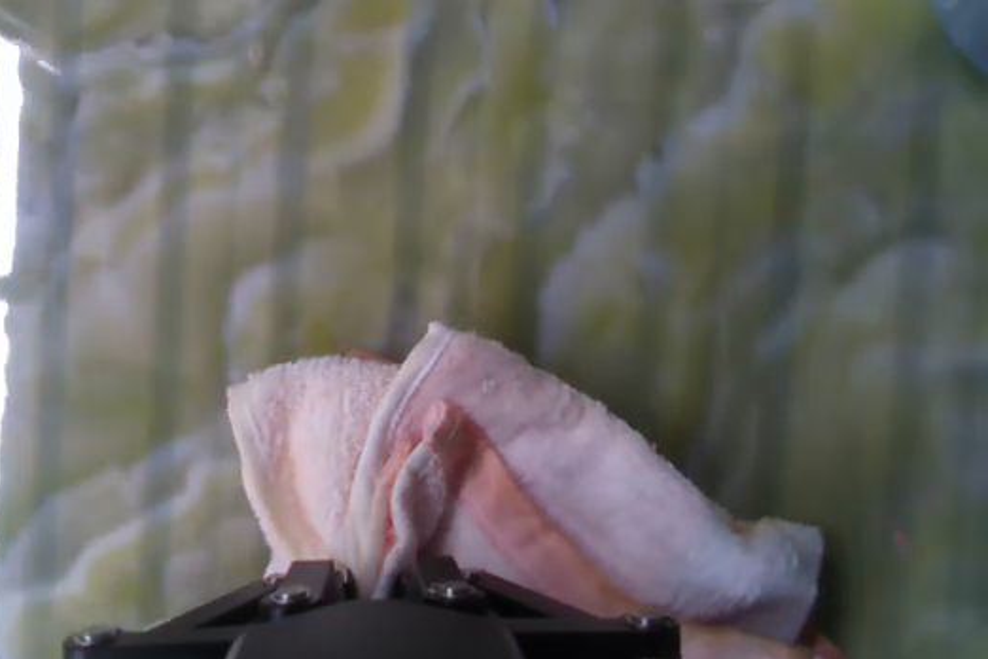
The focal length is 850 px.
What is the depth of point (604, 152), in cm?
27.8
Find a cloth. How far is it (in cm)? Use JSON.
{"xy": [440, 455], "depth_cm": 19.0}
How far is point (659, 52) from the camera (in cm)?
27.5
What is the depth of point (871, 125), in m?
0.270
